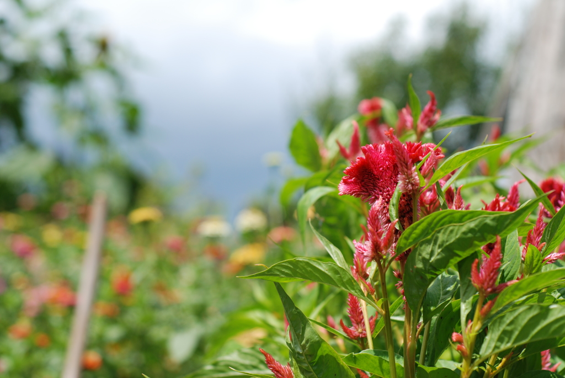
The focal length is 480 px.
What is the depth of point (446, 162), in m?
0.363
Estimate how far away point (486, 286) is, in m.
0.341
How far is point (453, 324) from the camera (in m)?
0.387
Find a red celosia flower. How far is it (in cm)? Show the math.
Position in the image: (385, 174)
Opposite edges: (342, 195), (438, 148)
Apparent size = sqrt((438 - 342)**2 + (195 - 148)**2) = 107 px
Real size ~ 8.5 cm
Depth = focal length * real size / apparent size = 480 * 8.5 / 107 = 38.1 cm
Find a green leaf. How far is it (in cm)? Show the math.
Position in the image: (460, 218)
Opposite edges: (400, 236), (544, 194)
Apparent size = sqrt((544 - 400)**2 + (236 - 194)**2) = 150 px
Real size ~ 10.9 cm
Depth = focal length * real size / apparent size = 480 * 10.9 / 150 = 34.9 cm
